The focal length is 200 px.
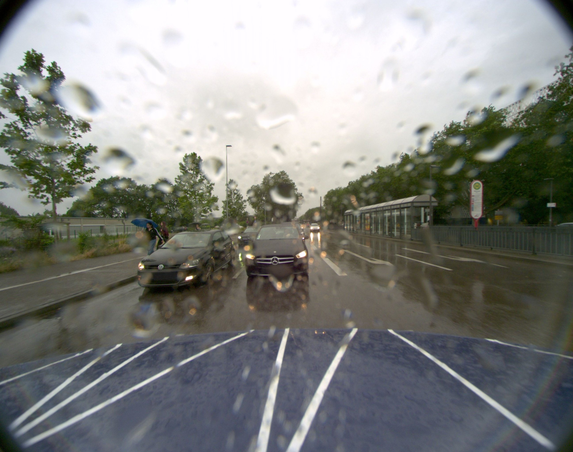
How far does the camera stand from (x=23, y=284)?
18.1 ft

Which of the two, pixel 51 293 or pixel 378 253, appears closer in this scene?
pixel 51 293

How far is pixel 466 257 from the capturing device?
846 centimetres

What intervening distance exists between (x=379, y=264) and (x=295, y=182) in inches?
2395

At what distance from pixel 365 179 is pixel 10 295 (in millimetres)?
65634

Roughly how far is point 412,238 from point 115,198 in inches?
2845

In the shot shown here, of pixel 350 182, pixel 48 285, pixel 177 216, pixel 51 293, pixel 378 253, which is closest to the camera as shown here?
pixel 51 293

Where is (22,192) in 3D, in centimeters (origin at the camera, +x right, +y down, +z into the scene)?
(-1019, -137, 772)

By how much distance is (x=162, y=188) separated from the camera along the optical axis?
60.0 metres

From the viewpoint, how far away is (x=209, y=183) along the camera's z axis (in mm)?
20792

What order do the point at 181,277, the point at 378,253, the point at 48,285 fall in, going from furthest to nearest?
the point at 378,253, the point at 48,285, the point at 181,277

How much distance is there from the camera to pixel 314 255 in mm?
10154

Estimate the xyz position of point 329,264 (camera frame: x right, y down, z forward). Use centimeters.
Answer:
(163, 142, 783)

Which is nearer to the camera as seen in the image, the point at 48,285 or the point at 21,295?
the point at 21,295

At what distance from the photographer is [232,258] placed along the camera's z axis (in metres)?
7.73

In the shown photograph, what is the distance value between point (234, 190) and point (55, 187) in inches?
938

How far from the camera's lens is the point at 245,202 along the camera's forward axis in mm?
33755

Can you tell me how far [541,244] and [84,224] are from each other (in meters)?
56.9

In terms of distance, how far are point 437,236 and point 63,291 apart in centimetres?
1539

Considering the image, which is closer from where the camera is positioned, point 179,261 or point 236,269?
point 179,261

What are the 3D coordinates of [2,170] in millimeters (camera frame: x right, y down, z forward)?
(-11290, -2280, 7965)

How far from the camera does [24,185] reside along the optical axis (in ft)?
25.6

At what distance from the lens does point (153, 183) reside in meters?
58.5
